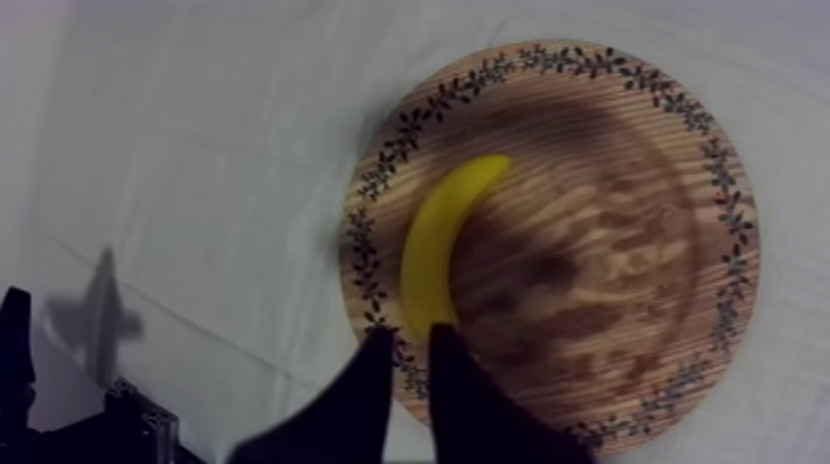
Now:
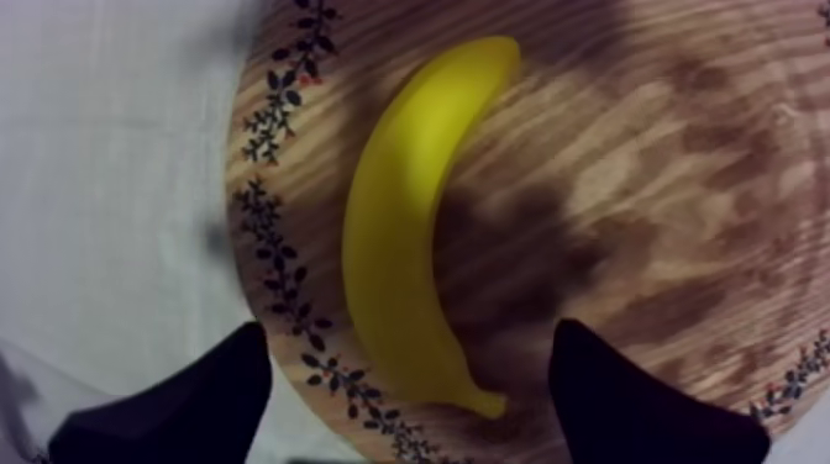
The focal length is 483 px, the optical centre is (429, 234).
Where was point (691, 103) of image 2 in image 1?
[607, 199]
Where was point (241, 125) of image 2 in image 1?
[359, 177]
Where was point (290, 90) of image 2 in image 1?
[391, 164]
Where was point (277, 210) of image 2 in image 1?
[370, 226]
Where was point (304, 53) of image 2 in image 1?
[401, 146]
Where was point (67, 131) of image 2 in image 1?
[239, 155]
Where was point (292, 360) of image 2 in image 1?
[358, 315]
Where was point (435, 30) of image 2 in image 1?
[471, 145]
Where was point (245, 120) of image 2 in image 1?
[362, 175]
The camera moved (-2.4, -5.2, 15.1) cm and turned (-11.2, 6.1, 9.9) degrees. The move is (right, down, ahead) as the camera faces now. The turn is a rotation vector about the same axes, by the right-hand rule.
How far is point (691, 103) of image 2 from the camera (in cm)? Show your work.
Match in image 1: (607, 199)
Lens distortion: too large to triangulate
Depth: about 16.1 cm
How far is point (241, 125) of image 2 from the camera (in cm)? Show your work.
Match in image 1: (359, 177)
Lens distortion: too large to triangulate
Depth: about 17.9 cm
